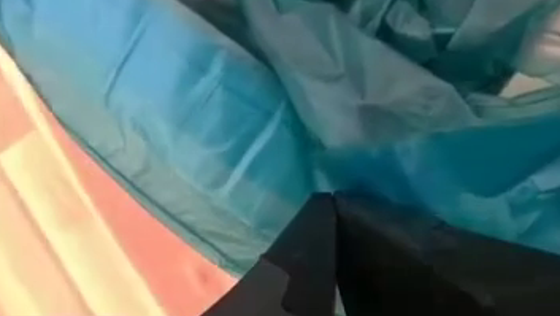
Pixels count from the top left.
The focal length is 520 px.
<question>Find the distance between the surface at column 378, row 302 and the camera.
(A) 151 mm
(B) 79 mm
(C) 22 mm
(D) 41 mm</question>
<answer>(B)</answer>
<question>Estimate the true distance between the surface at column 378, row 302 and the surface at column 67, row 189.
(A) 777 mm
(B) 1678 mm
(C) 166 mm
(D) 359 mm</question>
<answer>(D)</answer>
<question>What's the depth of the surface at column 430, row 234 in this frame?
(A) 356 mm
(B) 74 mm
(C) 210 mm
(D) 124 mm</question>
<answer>(B)</answer>
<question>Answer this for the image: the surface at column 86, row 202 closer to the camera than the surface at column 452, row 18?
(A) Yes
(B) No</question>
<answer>(B)</answer>
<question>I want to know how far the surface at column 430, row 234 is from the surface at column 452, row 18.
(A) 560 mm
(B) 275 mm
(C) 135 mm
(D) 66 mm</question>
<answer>(B)</answer>
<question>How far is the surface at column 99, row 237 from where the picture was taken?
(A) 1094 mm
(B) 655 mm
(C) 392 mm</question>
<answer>(C)</answer>
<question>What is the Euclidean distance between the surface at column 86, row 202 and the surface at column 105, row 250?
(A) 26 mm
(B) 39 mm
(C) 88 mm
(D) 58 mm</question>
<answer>(B)</answer>
